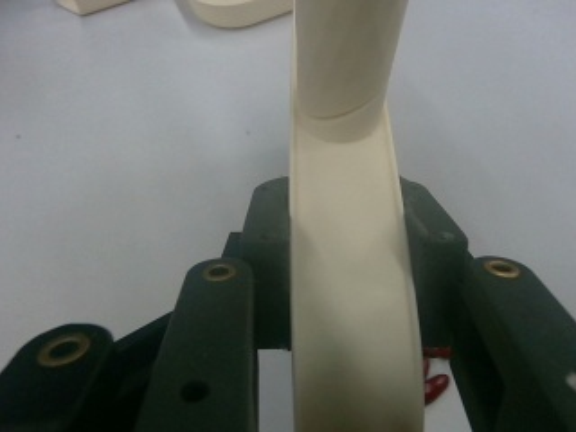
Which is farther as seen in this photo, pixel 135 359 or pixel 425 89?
pixel 425 89

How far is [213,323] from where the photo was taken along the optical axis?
6.1 cm

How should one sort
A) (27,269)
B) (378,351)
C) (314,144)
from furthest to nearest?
(27,269), (314,144), (378,351)

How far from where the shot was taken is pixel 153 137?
225 mm

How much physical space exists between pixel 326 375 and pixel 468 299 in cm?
2.9

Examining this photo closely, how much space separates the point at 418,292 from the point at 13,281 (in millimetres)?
189

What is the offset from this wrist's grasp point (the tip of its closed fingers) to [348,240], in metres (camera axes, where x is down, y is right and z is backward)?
(-0.001, -0.002, 0.029)

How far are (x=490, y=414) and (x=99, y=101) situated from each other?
25.4cm

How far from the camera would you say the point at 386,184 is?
0.289 feet

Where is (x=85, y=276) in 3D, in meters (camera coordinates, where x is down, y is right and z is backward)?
(0.028, -0.093, -0.186)

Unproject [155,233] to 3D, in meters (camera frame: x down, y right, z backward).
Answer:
(0.008, -0.064, -0.194)

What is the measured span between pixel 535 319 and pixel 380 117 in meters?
0.06

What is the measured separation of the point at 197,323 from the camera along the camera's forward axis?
0.06 m

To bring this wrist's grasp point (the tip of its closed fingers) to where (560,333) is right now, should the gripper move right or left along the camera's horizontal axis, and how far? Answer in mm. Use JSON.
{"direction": "right", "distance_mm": 25}

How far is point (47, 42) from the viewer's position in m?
0.28

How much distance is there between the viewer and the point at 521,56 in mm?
238

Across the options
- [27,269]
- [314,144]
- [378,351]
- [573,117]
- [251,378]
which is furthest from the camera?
[573,117]

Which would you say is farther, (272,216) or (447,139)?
(447,139)

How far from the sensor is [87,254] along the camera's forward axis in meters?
0.19

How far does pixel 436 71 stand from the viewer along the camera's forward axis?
0.24m

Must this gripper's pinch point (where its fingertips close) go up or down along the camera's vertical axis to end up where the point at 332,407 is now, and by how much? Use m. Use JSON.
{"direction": "down", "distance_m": 0.028}

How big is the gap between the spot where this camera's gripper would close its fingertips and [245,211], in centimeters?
9.2

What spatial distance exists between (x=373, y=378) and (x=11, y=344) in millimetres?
169

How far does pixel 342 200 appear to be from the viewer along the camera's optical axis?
87mm

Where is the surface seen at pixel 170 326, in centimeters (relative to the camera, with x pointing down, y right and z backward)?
(1.7, -1.8, -6.1)

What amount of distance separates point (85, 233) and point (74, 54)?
14.1cm
